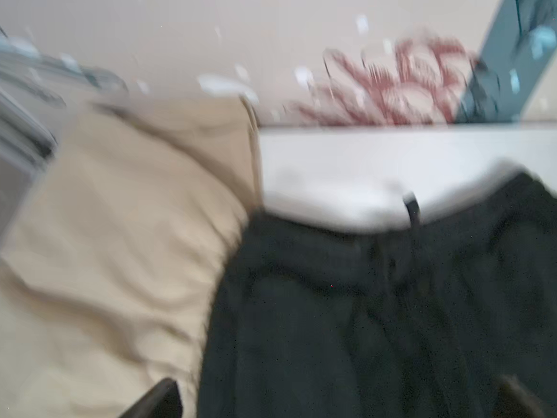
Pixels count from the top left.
1. Please report the distance between the lens and the surface at (377, 367). Roughly is fine. Spell it out.
Two hundred seventy-five millimetres.
2. Quick one: depth of the surface at (439, 319)? Roughly is fine. Spell it out.
Two hundred eighty-five millimetres.
3. the surface at (131, 389) further from lens than the surface at (176, 197)
(Y/N)
N.
